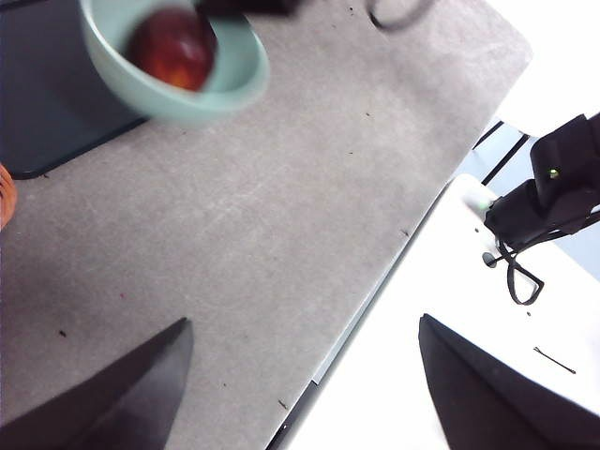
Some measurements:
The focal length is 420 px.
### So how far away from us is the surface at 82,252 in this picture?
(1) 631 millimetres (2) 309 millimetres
2

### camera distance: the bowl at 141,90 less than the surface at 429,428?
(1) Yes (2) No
1

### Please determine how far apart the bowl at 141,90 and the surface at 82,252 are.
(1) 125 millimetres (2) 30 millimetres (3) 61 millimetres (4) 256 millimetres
1

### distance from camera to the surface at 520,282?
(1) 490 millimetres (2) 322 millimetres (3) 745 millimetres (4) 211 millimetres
1

